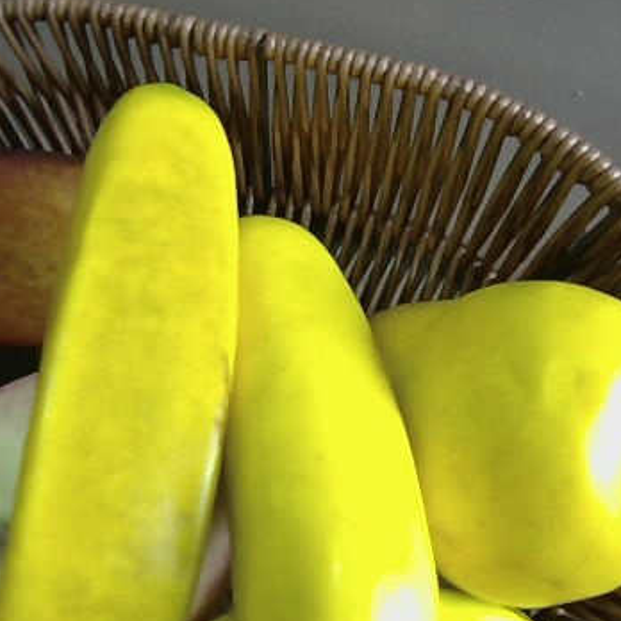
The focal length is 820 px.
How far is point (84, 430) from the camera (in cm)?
15.5
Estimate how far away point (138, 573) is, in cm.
15.1
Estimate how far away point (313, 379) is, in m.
0.170
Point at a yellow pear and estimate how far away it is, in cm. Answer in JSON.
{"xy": [543, 398], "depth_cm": 17.3}
